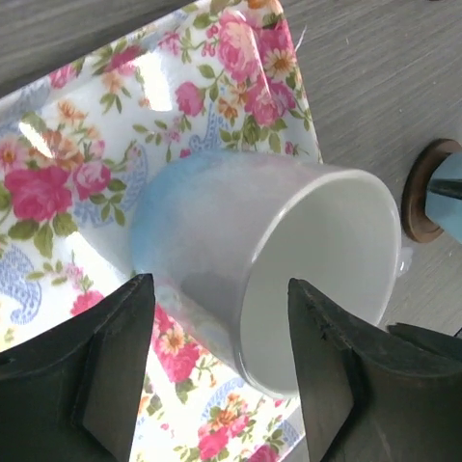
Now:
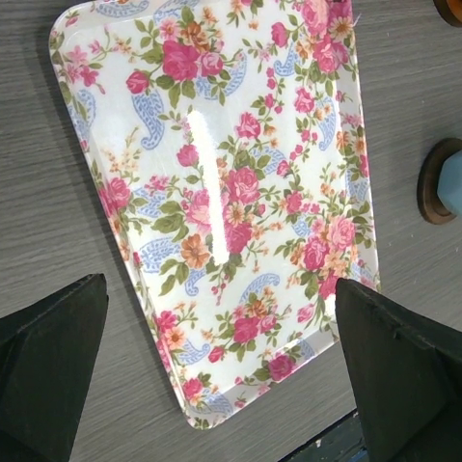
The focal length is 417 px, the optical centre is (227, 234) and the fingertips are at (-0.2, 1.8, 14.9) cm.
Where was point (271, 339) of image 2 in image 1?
[246, 438]
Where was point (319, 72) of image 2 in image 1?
[258, 128]
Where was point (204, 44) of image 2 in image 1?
[74, 156]
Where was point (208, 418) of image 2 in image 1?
out of view
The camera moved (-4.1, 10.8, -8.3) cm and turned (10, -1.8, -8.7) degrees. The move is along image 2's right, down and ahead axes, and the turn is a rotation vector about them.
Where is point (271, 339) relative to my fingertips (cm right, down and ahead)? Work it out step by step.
In image 1: (246, 438)
Lens distortion: small
Without the rotation = (246, 438) rotated by (-10, 1.8, 8.7) degrees = (221, 539)
Parallax in y = 539 − 339 = 200 px
Pixels from centre = 539 − 234 = 305 px
Depth = (focal length × move down − pixels from centre × move ahead) / parallax = (417 × 10.8 − 305 × (-8.3)) / 200 = (4503.6 − (-2531.5)) / 200 = 7035.1 / 200 = 35.2 cm
Right of the camera = (x − centre x) × depth / focal length = (271 − 227) × 35.2 / 417 = 3.7 cm
Down from the camera = (y − centre y) × depth / focal length = (339 − 234) × 35.2 / 417 = 8.9 cm
From the fingertips = (right, down, depth) − fingertips = (3.7, 8.9, 35.2) − (-0.2, 1.8, 14.9) = (3.9, 7.1, 20.3) cm
Between the fingers? no
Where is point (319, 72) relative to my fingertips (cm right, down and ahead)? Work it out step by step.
In image 1: (258, 128)
Lens distortion: small
Without the rotation = (258, 128) rotated by (-10, 1.8, 8.7) degrees = (280, 209)
Parallax in y = 209 − 72 = 137 px
Pixels from centre = 209 − 234 = -25 px
Depth = (focal length × move down − pixels from centre × move ahead) / parallax = (417 × 10.8 − (-25) × (-8.3)) / 137 = (4503.6 − 207.5) / 137 = 4296.1 / 137 = 31.4 cm
Right of the camera = (x − centre x) × depth / focal length = (319 − 227) × 31.4 / 417 = 6.9 cm
Down from the camera = (y − centre y) × depth / focal length = (72 − 234) × 31.4 / 417 = -12.2 cm
From the fingertips = (right, down, depth) − fingertips = (6.9, -12.2, 31.4) − (-0.2, 1.8, 14.9) = (7.1, -14.0, 16.5) cm
Between the fingers? no
